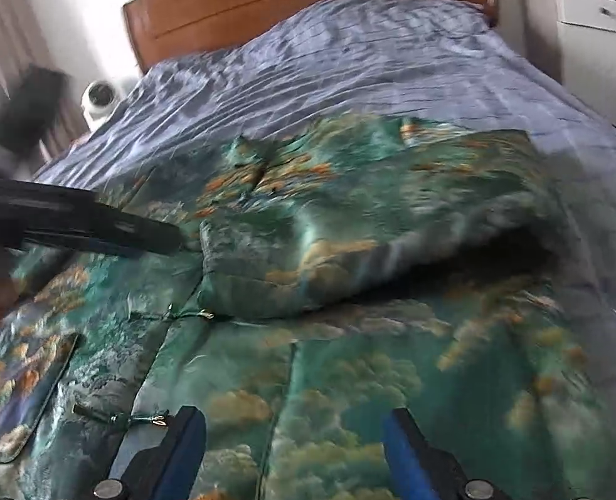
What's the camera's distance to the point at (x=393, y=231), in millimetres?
257 mm

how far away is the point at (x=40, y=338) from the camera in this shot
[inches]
12.0 in

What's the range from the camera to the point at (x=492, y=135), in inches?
13.7 in

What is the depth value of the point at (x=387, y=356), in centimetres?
20.4 cm

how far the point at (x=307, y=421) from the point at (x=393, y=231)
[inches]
5.4 in

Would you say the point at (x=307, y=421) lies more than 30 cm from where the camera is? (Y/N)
N

